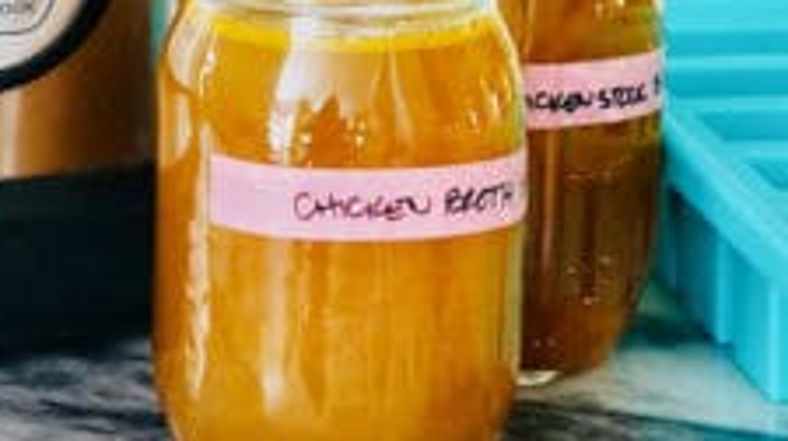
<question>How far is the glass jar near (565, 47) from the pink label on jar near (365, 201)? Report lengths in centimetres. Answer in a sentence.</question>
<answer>The vector from the glass jar near (565, 47) to the pink label on jar near (365, 201) has a length of 9.7 cm.</answer>
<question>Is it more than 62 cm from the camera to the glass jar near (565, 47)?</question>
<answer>yes</answer>
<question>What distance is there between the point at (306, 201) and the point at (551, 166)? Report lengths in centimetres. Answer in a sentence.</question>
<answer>The straight-line distance between the point at (306, 201) and the point at (551, 166) is 10.3 cm.</answer>
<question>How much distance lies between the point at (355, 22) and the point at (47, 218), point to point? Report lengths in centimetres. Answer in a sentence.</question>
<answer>A straight line from the point at (355, 22) to the point at (47, 218) would be 12.3 cm long.</answer>
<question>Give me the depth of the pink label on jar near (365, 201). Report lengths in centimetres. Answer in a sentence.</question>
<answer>The range from the camera to the pink label on jar near (365, 201) is 104.1 cm.</answer>
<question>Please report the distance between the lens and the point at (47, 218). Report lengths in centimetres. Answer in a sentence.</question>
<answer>The depth at the point at (47, 218) is 113.1 cm.</answer>
